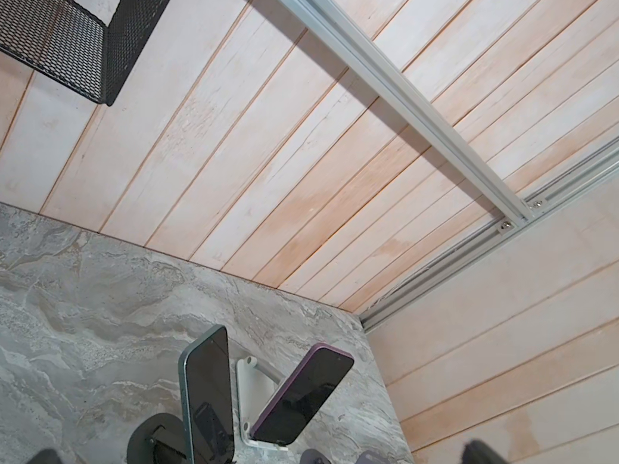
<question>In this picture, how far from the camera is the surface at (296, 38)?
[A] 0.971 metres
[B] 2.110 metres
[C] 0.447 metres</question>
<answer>[C]</answer>
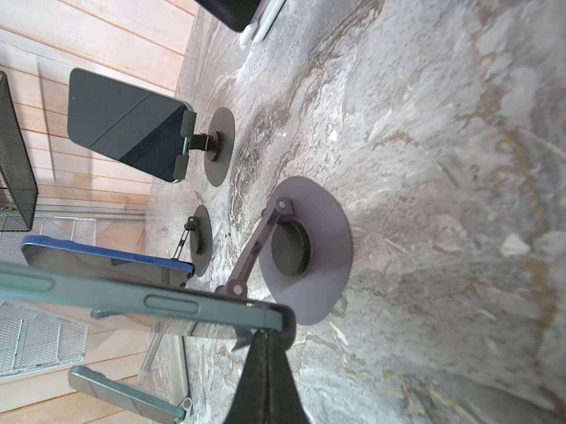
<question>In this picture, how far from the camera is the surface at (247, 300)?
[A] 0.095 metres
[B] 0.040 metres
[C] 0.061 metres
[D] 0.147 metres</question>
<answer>[A]</answer>
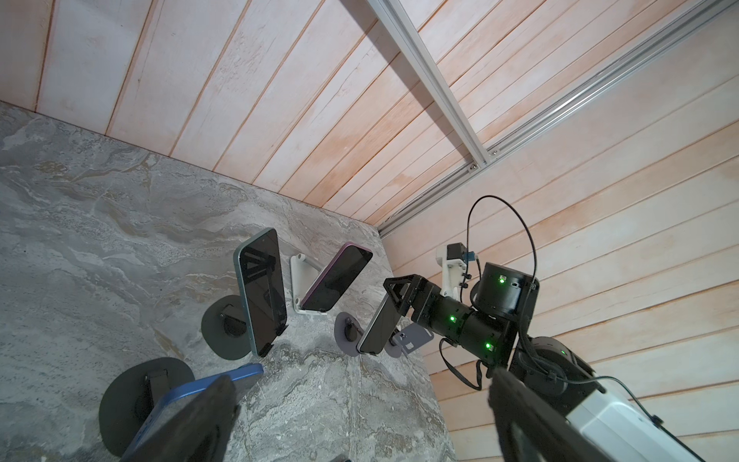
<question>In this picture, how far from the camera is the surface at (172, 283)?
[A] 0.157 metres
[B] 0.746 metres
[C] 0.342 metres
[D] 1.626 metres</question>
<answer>[C]</answer>
